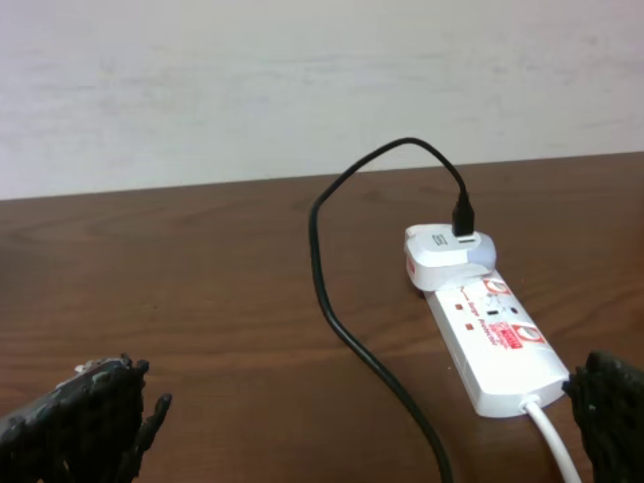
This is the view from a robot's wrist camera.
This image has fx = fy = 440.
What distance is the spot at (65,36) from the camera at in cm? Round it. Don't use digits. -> fifty-one centimetres
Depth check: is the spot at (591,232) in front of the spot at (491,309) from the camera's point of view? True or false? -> false
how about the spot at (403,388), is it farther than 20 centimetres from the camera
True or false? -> true
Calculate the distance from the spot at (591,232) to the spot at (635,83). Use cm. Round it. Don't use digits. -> thirty centimetres
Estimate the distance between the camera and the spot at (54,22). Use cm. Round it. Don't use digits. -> fifty centimetres
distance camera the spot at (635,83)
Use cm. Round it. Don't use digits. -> fifty-eight centimetres
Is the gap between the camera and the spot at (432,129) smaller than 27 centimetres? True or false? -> false
